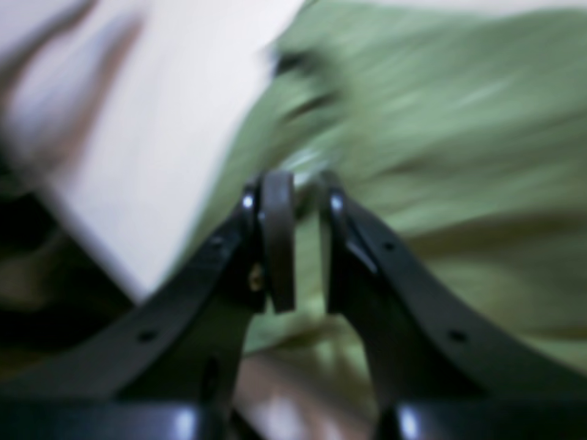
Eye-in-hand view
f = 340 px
**Can you see whether point (465, 88) or point (224, 332) is farther from the camera?**
It's point (465, 88).

**Depth reading at point (265, 19)?**
It's roughly 0.232 m from the lens.

**Estimate how far from the lens point (411, 117) is.**
Close to 0.198 m.

**Has point (417, 365) got more than 0.027 m of space between it and the camera?**
yes

